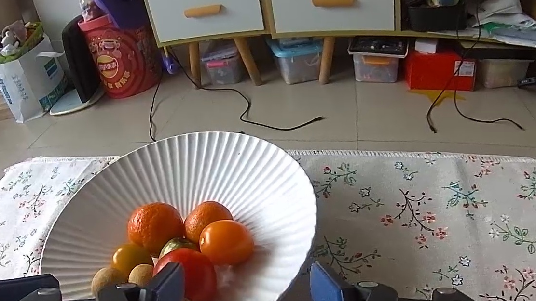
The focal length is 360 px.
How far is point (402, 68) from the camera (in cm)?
107.0
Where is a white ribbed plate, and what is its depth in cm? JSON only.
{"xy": [243, 172], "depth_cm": 28.9}
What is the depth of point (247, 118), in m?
1.040
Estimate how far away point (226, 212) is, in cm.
25.1
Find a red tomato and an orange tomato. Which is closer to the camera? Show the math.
Red tomato: pixel (200, 272), depth ≈ 19.8 cm
Orange tomato: pixel (224, 242), depth ≈ 22.1 cm
Depths: 19.8 < 22.1
Closer: red tomato
